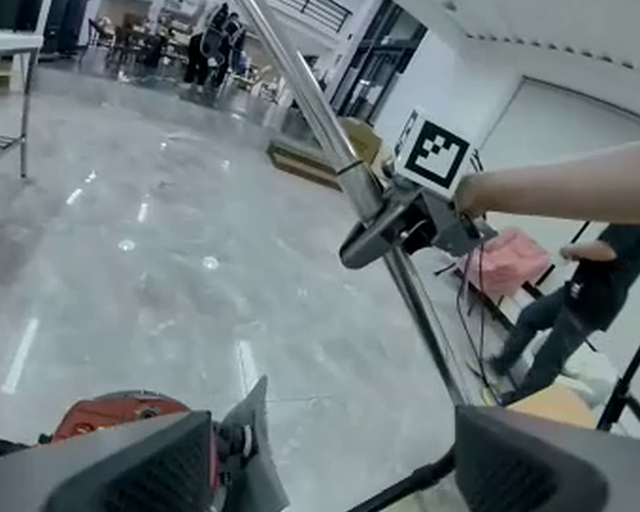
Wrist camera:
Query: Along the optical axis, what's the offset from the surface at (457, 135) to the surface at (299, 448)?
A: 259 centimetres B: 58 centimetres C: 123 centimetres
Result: B: 58 centimetres
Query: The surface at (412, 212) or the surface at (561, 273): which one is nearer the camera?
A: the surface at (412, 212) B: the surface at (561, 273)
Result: A: the surface at (412, 212)
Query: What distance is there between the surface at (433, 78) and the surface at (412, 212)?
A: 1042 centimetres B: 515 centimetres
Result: B: 515 centimetres
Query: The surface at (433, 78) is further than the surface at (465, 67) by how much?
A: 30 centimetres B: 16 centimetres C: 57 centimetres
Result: C: 57 centimetres
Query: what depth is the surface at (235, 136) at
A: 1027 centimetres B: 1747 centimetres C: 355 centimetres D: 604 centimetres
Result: C: 355 centimetres
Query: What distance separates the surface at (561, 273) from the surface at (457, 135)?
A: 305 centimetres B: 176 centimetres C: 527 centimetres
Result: A: 305 centimetres
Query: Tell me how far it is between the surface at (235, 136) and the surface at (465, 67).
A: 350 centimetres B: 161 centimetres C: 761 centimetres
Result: A: 350 centimetres
